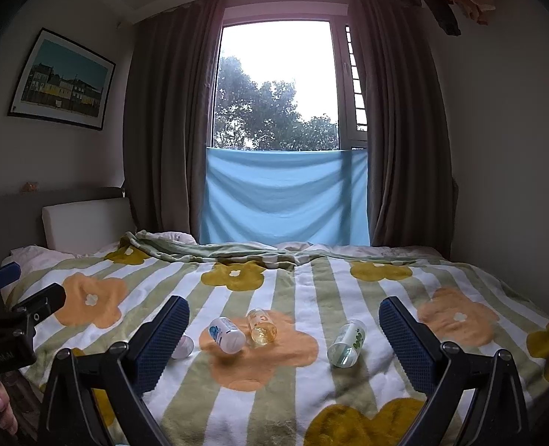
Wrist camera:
<question>Find a white cup and give the pixel.</question>
<answer>[227, 335]</answer>
<question>Where in the image do you see a green-print cup, and how far from the camera (in centimetres)?</question>
<answer>[347, 344], 37.5cm</answer>
